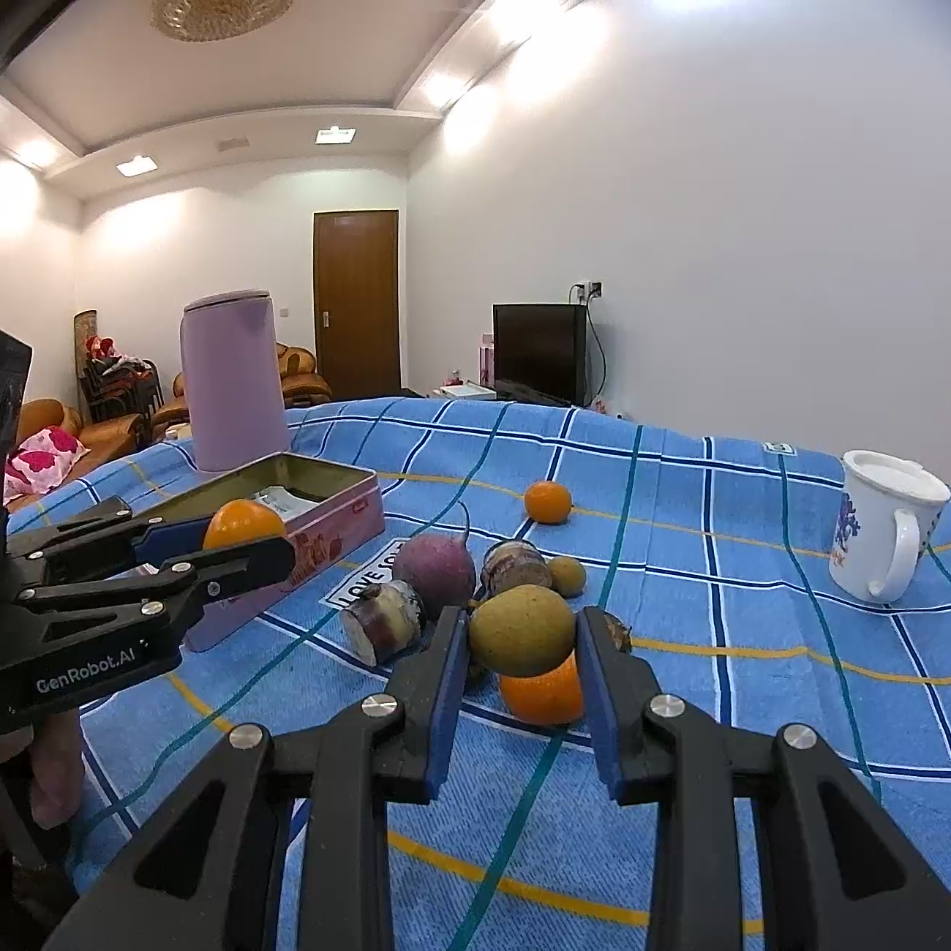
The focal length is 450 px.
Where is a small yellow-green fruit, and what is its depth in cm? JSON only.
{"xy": [522, 632], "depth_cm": 11.0}
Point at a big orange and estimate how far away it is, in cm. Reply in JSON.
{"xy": [242, 519], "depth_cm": 15.3}
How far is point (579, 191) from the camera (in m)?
1.72
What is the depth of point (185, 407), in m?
2.65
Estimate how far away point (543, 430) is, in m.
0.48
